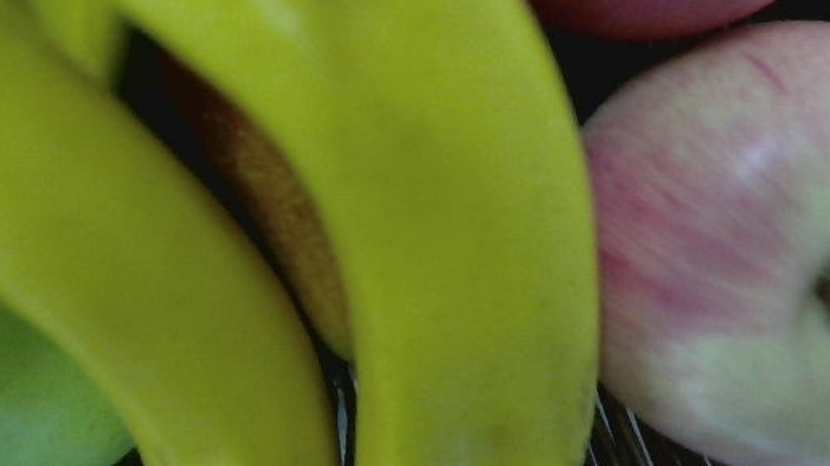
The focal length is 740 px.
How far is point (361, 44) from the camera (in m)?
0.09
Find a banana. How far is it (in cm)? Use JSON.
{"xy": [7, 159], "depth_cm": 10.3}
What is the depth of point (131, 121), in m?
0.12
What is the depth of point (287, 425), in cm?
12.8
